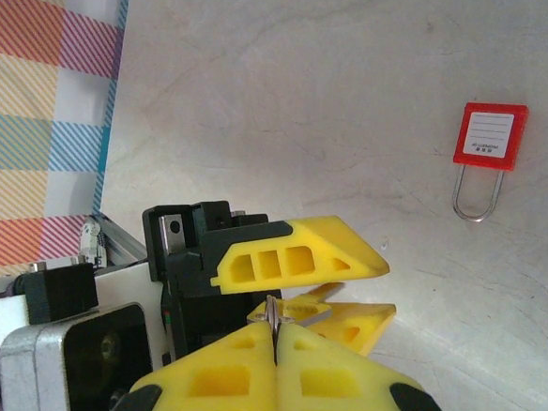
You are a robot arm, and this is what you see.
Is the spot at (471, 249) farther from the camera than the spot at (144, 164)? No
Need depth of the spot at (206, 394) from the camera. Give it in centimeters. Approx. 7.0 cm
Which of the two, the spot at (235, 269) or the spot at (389, 62), is further from the camera? The spot at (389, 62)
Given the spot at (192, 340) and the spot at (319, 381), return the one farther from the camera. The spot at (192, 340)
Distance between the spot at (192, 340) and the spot at (144, 164) please
Give it in centimeters. Approx. 46.4 cm
What's the as-the-crow-flies distance from the spot at (471, 249) to the spot at (319, 381)? Give it in centimeters. Approx. 26.4 cm
